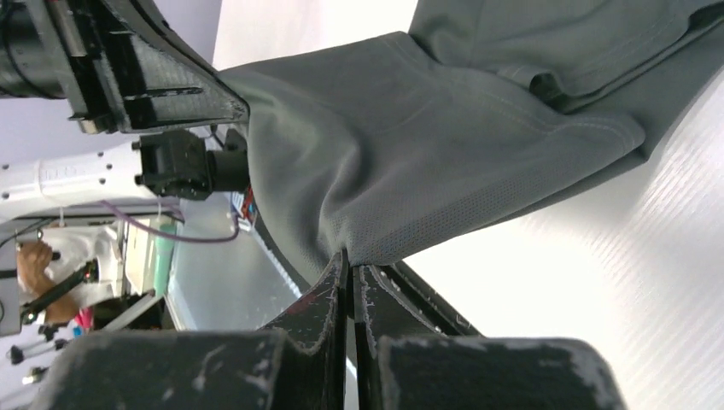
the table at x=649, y=282 range from camera (millimetres): 209
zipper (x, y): not visible
real distance the spot at x=82, y=250 to the spot at x=568, y=218 (millimetres): 1560
the spot at x=589, y=202 depth value (millimetres): 230
